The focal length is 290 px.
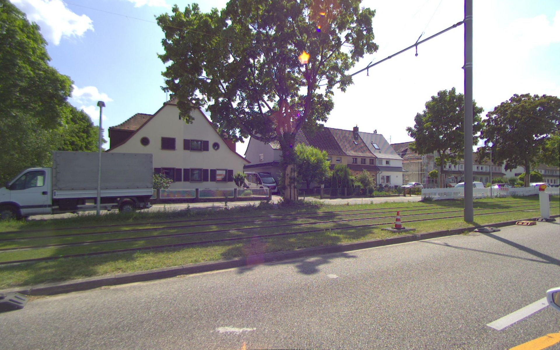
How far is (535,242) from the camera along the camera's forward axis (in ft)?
23.5

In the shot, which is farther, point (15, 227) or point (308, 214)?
point (308, 214)

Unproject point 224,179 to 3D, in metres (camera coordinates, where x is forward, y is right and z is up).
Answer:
(29.82, -5.95, -0.23)

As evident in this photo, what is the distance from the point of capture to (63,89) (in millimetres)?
12164

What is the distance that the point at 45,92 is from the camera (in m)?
11.6

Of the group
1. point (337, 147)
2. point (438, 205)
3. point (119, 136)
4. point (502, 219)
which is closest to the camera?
point (502, 219)

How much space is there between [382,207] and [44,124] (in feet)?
54.8

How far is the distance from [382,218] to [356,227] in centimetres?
308

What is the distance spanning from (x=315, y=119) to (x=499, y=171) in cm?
6748

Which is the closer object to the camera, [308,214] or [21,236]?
[21,236]

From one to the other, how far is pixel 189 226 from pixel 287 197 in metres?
8.64

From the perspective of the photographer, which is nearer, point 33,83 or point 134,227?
point 134,227

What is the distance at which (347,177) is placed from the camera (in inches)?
1216

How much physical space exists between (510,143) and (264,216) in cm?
3427

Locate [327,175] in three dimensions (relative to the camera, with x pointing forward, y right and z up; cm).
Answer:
(3522, 559, 24)

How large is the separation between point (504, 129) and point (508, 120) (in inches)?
49.3

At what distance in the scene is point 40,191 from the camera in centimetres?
1153

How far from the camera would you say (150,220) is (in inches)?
426

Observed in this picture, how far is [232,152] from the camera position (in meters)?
30.4

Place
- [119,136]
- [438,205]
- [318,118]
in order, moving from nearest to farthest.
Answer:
[438,205], [318,118], [119,136]

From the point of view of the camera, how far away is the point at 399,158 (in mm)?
50524

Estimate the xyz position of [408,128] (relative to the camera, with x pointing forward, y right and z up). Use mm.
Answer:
(27583, 12119, 4466)

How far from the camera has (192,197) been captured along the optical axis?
22.3m
